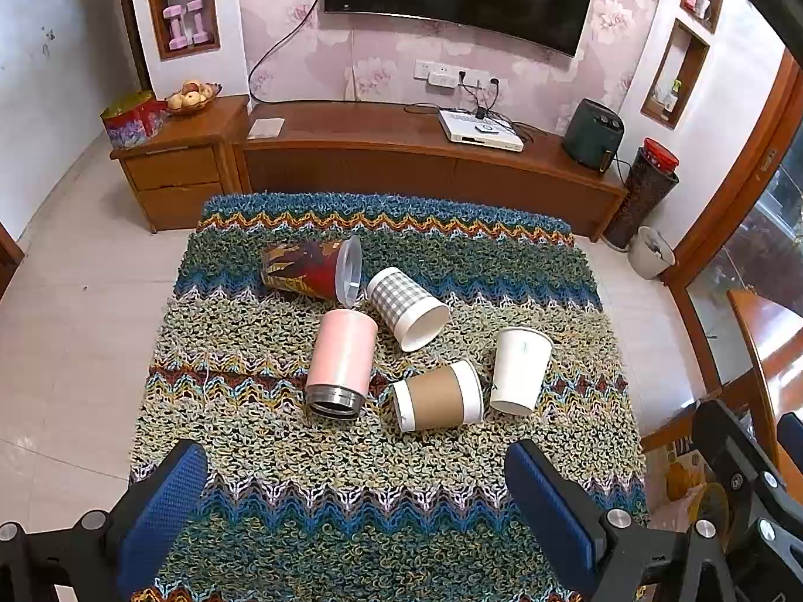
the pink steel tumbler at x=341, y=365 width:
6.4 cm.
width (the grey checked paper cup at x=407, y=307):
5.9 cm.
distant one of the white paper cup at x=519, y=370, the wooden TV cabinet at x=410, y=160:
The wooden TV cabinet.
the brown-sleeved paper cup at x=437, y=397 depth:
34.8 cm.
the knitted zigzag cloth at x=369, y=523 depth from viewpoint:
34.1 cm.
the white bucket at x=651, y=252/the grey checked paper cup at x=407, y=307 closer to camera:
The grey checked paper cup.
